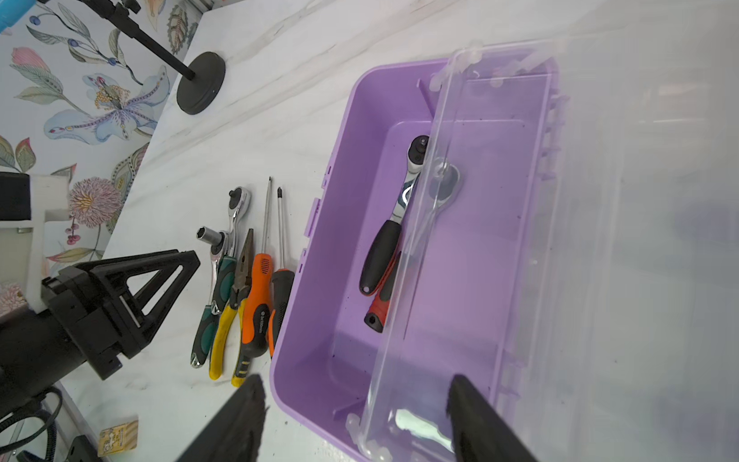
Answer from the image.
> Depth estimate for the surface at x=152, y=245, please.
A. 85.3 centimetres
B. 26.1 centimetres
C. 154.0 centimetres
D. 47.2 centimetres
D.
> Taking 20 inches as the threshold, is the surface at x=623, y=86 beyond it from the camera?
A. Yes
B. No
B.
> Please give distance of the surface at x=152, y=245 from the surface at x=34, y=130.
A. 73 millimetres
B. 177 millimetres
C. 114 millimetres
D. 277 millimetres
D.
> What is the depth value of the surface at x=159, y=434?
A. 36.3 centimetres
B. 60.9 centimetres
A.
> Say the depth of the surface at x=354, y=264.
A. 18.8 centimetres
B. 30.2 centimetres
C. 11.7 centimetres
B.
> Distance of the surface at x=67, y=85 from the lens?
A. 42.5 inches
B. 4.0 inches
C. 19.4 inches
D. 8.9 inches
C.
